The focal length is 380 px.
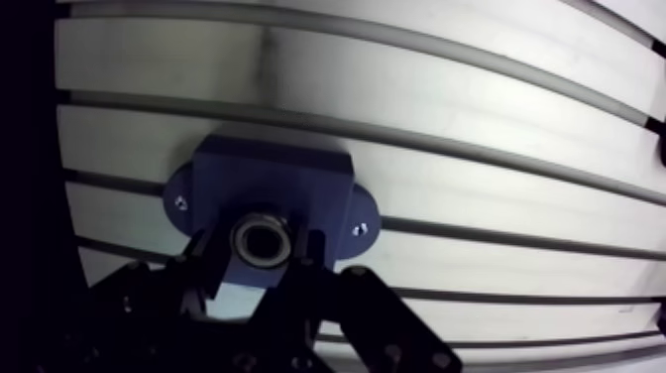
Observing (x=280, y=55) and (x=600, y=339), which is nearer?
(x=280, y=55)

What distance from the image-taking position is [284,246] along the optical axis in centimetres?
17.7

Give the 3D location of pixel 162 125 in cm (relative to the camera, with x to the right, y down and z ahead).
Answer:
(-8.8, -3.8, 18.5)

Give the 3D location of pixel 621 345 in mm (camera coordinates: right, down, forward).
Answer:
(311, 158, 291)

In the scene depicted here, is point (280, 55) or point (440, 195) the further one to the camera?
point (440, 195)

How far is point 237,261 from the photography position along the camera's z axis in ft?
0.635

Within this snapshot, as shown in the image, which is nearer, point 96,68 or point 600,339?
point 96,68

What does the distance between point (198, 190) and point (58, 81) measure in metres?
0.111

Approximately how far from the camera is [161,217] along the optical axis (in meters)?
0.211

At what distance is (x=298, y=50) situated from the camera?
0.555 ft

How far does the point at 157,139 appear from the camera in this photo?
0.189 m

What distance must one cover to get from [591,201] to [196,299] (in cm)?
23.9

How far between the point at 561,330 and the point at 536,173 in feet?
0.537

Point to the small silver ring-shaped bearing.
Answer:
(260, 238)

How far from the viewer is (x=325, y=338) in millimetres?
260

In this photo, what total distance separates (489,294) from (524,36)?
0.174 m

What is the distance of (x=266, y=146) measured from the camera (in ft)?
0.600

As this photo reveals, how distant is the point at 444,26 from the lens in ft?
0.535
